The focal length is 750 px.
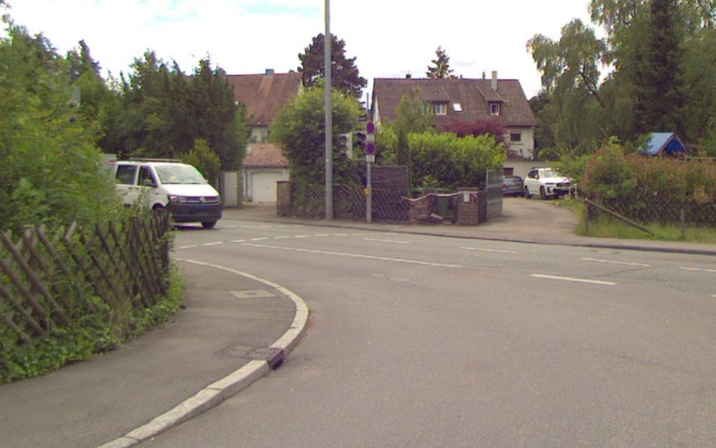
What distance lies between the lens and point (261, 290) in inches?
397

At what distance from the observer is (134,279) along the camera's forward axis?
25.8ft

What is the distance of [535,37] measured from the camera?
48.6m

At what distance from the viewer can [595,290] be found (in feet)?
34.4

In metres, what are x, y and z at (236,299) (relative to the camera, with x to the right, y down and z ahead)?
(-1.48, 0.88, 9.38)

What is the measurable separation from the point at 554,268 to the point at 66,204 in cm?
795

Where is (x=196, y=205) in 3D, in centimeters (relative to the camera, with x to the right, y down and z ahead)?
(-467, -52, 2221)

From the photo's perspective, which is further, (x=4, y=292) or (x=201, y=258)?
(x=201, y=258)

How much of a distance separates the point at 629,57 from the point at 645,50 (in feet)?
9.97

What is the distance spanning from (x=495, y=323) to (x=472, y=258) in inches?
229

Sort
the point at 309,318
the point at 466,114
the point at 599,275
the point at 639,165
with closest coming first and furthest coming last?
the point at 309,318 < the point at 599,275 < the point at 639,165 < the point at 466,114

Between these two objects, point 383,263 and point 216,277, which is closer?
point 216,277

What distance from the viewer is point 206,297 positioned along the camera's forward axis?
371 inches

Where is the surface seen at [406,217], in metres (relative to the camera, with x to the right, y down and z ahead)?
(1.63, -0.19, 25.17)

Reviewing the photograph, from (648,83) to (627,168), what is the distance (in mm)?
25026

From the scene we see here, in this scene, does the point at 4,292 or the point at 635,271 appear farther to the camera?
the point at 635,271

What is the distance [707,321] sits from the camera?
26.9 ft

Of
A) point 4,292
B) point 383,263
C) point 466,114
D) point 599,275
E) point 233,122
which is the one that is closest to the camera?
point 4,292

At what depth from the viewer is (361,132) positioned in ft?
83.4

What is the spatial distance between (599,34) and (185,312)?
4419cm

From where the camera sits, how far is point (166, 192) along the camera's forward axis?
21.8m

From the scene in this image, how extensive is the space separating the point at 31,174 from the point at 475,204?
62.5 ft

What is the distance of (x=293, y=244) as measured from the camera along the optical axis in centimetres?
1663
